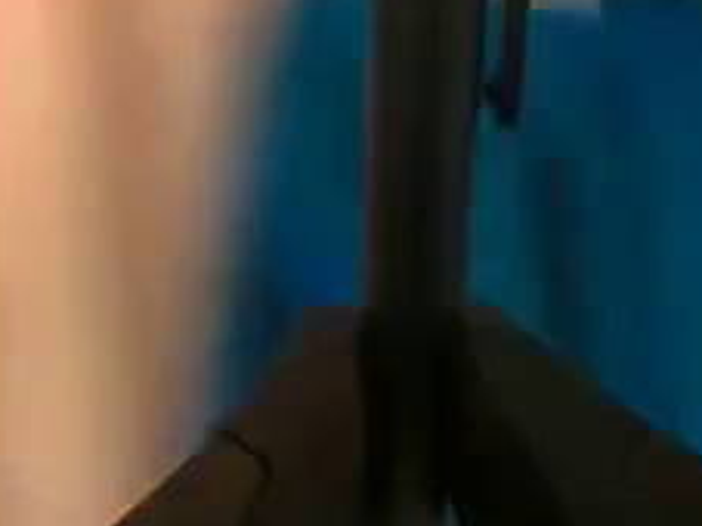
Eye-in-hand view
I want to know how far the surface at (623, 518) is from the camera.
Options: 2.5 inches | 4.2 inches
2.5 inches
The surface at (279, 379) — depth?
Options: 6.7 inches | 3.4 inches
3.4 inches
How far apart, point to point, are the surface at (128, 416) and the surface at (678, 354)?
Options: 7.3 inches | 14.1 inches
7.3 inches
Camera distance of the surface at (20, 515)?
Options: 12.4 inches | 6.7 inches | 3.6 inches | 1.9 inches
12.4 inches
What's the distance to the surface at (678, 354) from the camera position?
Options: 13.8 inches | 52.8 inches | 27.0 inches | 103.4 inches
13.8 inches
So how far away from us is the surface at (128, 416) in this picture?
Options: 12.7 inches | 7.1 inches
12.7 inches
